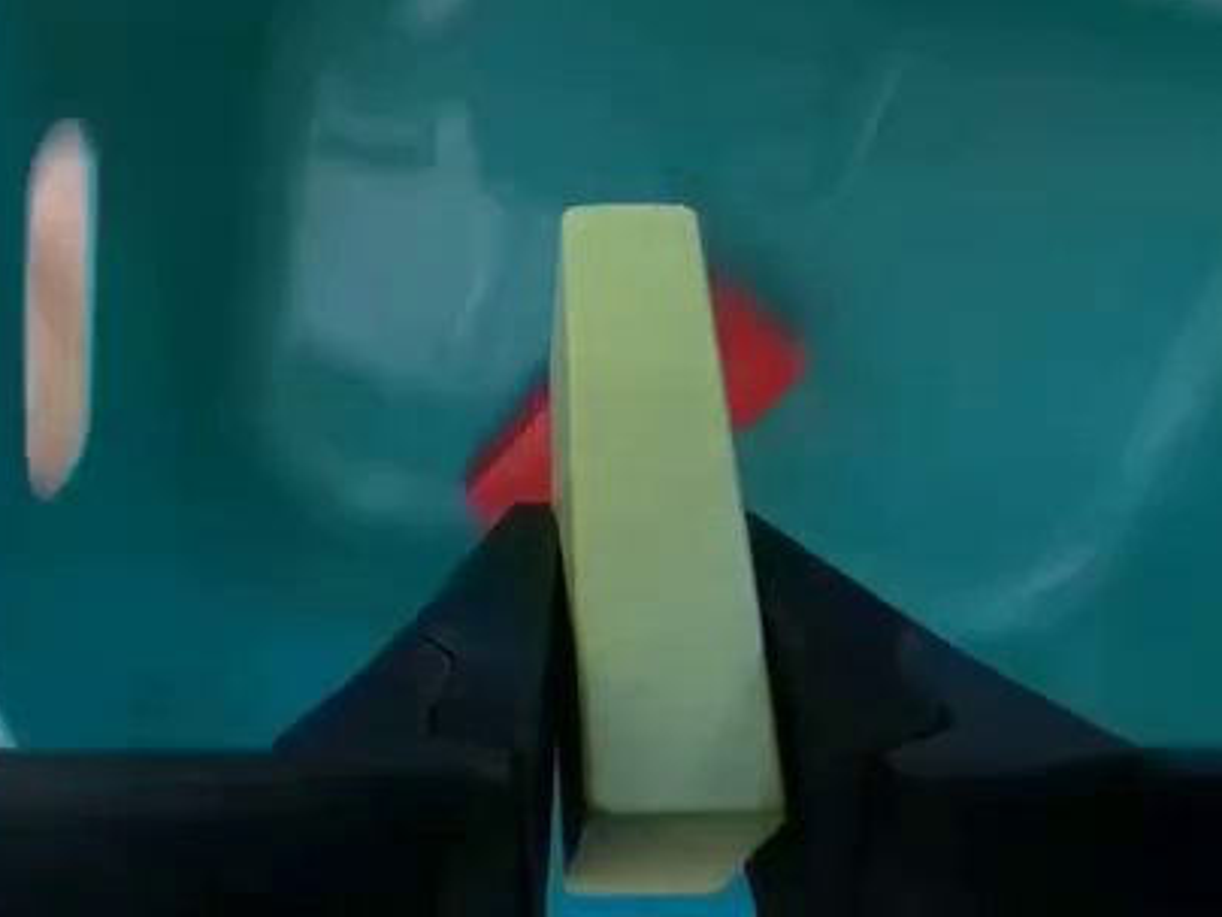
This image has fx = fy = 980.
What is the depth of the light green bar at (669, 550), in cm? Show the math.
Actual size ≈ 1.6 cm
Edge pixels: (562, 552), (749, 549)
Size in the image = √((749 − 562)² + (552 − 549)²) = 187 px
Distance from the camera = focal length × actual size ÷ size in the image = 980 × 1.6 ÷ 187 = 8.4 cm
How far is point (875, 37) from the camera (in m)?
0.163
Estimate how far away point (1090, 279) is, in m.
0.180
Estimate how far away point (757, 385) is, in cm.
18.0
